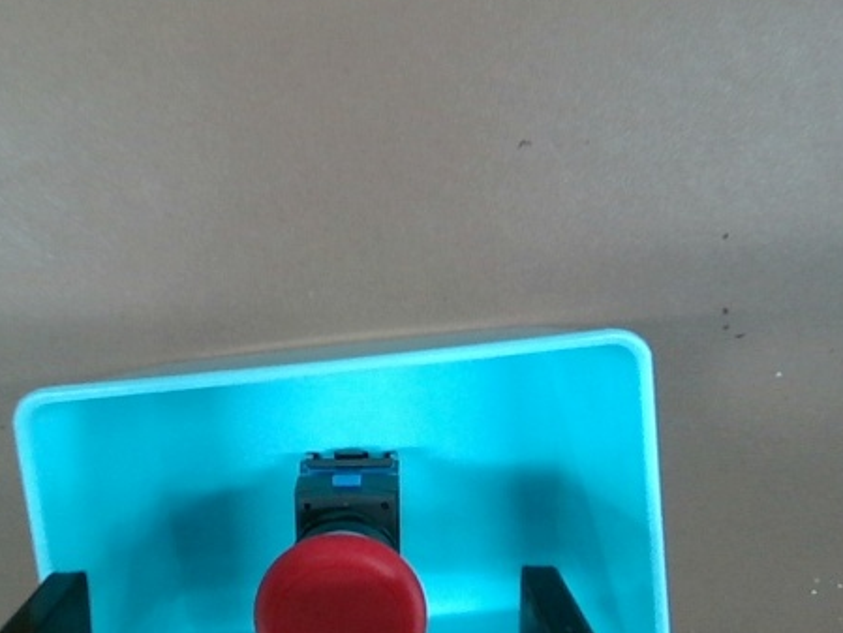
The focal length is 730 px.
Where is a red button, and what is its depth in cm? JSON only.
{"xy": [338, 613], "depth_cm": 15.7}
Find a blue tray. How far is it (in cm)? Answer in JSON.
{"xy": [158, 479], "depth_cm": 22.7}
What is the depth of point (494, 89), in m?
0.223
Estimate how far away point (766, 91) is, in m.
0.221
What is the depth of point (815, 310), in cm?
22.7
